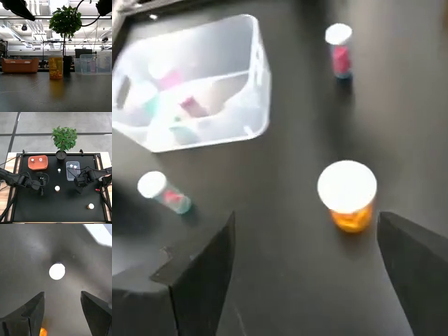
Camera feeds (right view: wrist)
In 3D, how far are the fingertips from the amber bottle located at (347, 194)? Reply in plain English. Close to 13.8 centimeters.
